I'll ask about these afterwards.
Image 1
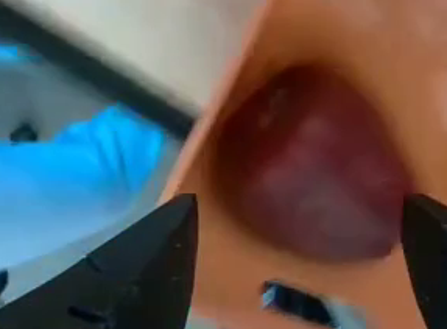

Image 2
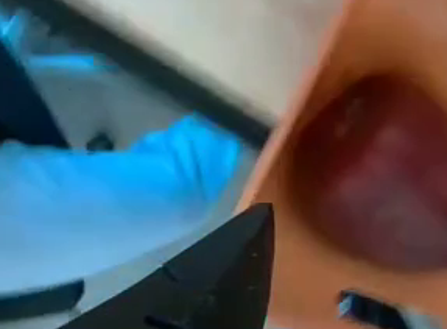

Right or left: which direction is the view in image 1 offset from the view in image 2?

right

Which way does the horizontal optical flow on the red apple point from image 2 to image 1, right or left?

left

